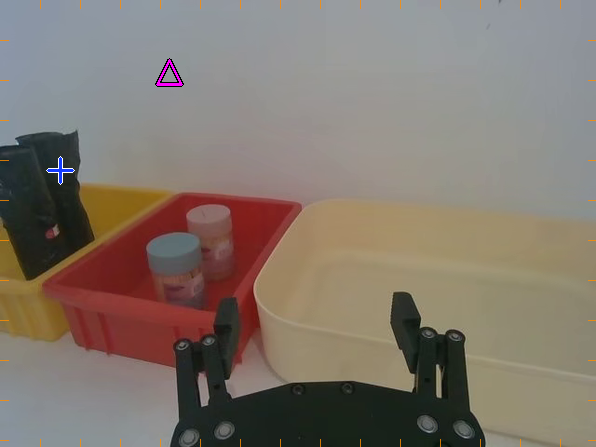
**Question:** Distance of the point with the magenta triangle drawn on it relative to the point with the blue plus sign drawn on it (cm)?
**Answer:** They're about 21.0 centimetres apart.

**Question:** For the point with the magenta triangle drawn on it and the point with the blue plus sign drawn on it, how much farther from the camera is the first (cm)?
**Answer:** About 10.5 centimetres further away.

